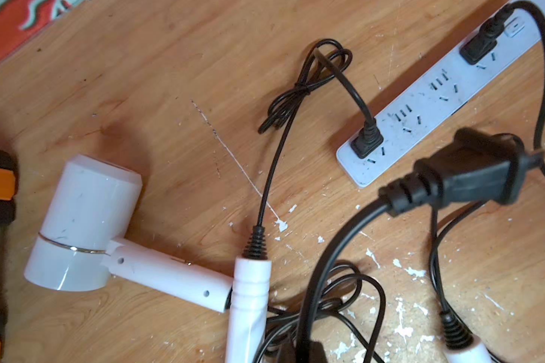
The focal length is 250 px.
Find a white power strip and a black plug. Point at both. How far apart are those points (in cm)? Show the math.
White power strip: at (450, 83), depth ≈ 23.1 cm
Black plug: at (370, 138), depth ≈ 22.5 cm
Difference across the image ≈ 8.9 cm
Depth difference = 23.1 − 22.5 = 0.6 cm
Distance = √(difference across the image² + depth difference²) = √(8.9² + 0.6²) = 8.9 cm
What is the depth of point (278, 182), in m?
0.273
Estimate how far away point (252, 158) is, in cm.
27.8
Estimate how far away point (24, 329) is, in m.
0.303
